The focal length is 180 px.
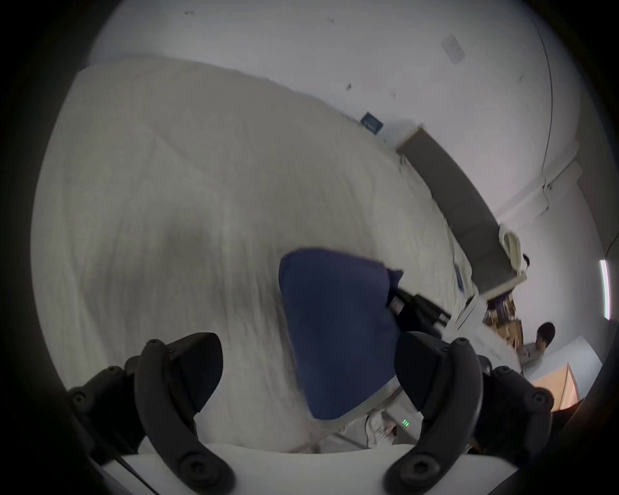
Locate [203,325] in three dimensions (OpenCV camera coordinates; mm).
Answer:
(-91, 67, 131)

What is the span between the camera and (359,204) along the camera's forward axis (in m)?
0.38

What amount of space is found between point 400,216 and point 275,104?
50.6 cm

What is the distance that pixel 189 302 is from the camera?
0.434ft

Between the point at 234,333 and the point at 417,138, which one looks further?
the point at 417,138

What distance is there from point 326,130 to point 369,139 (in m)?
0.44

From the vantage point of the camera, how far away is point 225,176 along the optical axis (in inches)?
8.39

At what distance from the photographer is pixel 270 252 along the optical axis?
205 millimetres

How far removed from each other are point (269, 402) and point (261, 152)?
0.34 m

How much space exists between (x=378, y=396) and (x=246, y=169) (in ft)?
1.26

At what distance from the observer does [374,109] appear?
3.006 feet

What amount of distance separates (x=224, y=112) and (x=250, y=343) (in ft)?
1.31

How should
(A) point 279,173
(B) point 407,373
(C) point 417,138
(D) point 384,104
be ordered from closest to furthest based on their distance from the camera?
1. (B) point 407,373
2. (A) point 279,173
3. (D) point 384,104
4. (C) point 417,138

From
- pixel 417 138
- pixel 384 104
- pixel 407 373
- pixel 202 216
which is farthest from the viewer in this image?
pixel 417 138

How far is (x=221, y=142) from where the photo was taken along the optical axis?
0.23 metres

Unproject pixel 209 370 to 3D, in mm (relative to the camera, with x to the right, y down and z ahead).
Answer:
(-49, 60, 67)

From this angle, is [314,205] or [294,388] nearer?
[294,388]

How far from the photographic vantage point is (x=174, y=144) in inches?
7.20

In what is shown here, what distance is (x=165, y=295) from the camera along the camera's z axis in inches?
4.78

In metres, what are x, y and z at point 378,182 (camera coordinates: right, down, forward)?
(0.215, -0.204, 0.522)

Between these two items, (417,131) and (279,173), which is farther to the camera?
(417,131)

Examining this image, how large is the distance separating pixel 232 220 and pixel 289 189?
11.3 centimetres

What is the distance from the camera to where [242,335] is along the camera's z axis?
146 mm
